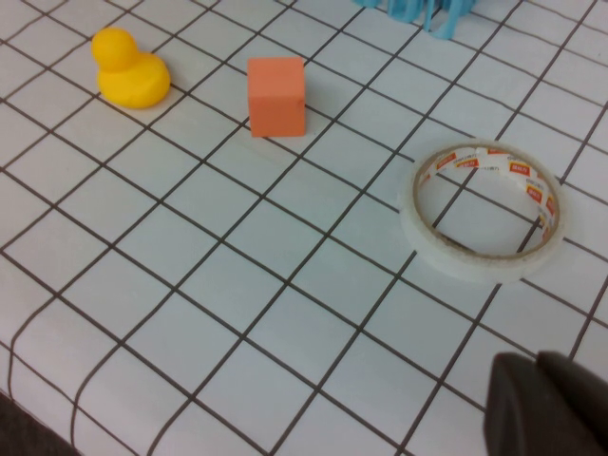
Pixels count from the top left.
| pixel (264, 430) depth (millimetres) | 288 |
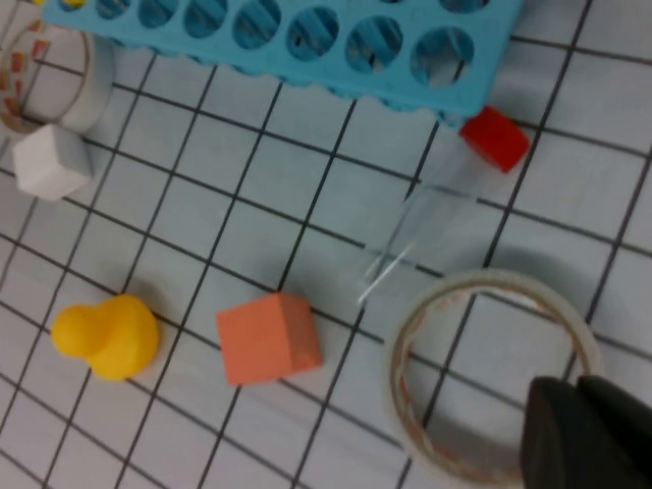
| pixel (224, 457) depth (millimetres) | 339 |
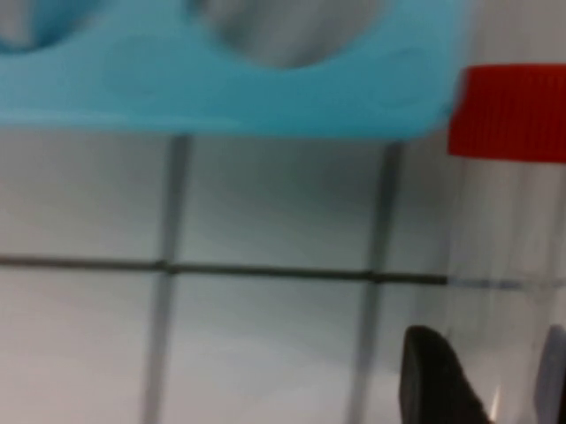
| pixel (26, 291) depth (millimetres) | 133 |
